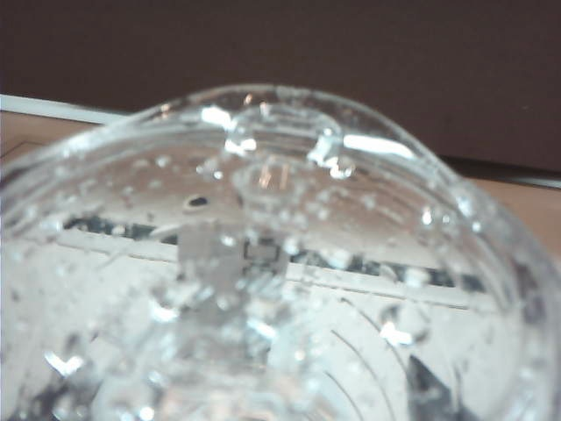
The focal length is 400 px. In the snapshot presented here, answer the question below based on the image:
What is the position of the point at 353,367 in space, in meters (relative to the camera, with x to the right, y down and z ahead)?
(0.030, 0.071, 0.183)

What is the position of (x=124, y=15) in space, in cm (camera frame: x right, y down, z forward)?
(-11.9, -14.4, 29.3)

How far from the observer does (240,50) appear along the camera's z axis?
29.9 centimetres

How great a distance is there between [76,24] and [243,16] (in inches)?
5.07

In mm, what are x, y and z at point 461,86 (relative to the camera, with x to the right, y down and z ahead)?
(128, -92, 295)

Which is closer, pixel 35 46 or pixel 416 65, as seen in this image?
pixel 416 65

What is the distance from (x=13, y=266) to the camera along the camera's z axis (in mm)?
210

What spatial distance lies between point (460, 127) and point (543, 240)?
10.3 centimetres

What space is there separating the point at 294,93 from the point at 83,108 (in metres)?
0.18

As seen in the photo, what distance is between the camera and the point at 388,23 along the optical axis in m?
0.27

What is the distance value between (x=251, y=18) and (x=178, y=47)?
0.06 metres

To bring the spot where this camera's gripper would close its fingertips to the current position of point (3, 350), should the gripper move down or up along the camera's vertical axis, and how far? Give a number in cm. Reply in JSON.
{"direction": "down", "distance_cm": 2.2}

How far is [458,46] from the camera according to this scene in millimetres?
278

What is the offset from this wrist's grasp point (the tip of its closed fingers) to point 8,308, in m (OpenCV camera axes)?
(-0.123, 0.008, 0.094)

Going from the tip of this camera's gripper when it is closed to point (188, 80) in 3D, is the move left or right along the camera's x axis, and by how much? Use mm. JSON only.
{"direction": "left", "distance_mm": 70}

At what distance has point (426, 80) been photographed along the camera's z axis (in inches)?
11.62

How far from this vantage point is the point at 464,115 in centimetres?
30.8

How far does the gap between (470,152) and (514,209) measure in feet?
0.19

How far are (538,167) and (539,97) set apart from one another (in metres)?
0.06

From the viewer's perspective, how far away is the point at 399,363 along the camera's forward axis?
18.8cm

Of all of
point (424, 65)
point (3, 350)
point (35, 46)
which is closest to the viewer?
point (3, 350)

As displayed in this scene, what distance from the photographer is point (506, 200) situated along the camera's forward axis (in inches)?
12.36

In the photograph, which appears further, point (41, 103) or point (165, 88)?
point (41, 103)

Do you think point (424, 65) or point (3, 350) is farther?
point (424, 65)

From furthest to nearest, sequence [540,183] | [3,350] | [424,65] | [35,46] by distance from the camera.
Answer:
[540,183], [35,46], [424,65], [3,350]

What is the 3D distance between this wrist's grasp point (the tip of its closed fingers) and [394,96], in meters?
0.26

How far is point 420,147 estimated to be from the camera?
1.041ft
